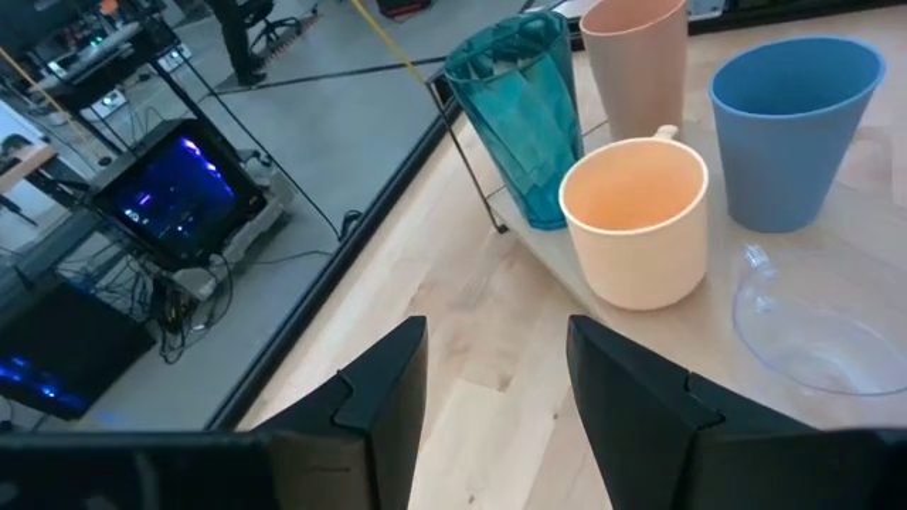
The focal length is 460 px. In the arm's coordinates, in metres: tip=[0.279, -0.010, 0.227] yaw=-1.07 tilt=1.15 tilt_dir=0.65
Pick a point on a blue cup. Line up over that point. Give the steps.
Blue cup: pixel (791, 89)
Spot straight below the gripper: below the image
Gap right in the image ≈ 0.180 m
Gap up in the image ≈ 0.219 m
Image right, in the arm's axes = (cos(yaw), sin(yaw)) = (cos(-1.07), sin(-1.07)) = (0.480, -0.877)
Image up, in the arm's axes = (-sin(yaw), cos(yaw)) = (0.877, 0.480)
Move = gap right · image right + gap up · image up = 0.180 · (0.480, -0.877) + 0.219 · (0.877, 0.480) = (0.278, -0.053) m
Goal = tip + move = (0.279, -0.010) + (0.278, -0.053) = (0.557, -0.063) m
Length of the move = √(0.278² + (-0.053)²) = 0.283 m
Lined up to begin with (within 0.02 m)? 0.283 ≥ 0.02, so no
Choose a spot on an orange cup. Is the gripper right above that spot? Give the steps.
Orange cup: pixel (634, 186)
Spot straight below the gripper: below the image
Gap right in the image ≈ 0.072 m
Gap up in the image ≈ 0.191 m
Image right, in the arm's axes = (cos(yaw), sin(yaw)) = (cos(-1.07), sin(-1.07)) = (0.480, -0.877)
Image up, in the arm's axes = (-sin(yaw), cos(yaw)) = (0.877, 0.480)
Move = gap right · image right + gap up · image up = 0.072 · (0.480, -0.877) + 0.191 · (0.877, 0.480) = (0.202, 0.029) m
Goal = tip + move = (0.279, -0.010) + (0.202, 0.029) = (0.481, 0.019) m
Length of the move = √(0.202² + 0.029²) = 0.204 m
Lined up (within 0.02 m)? 0.204 ≥ 0.02, so no
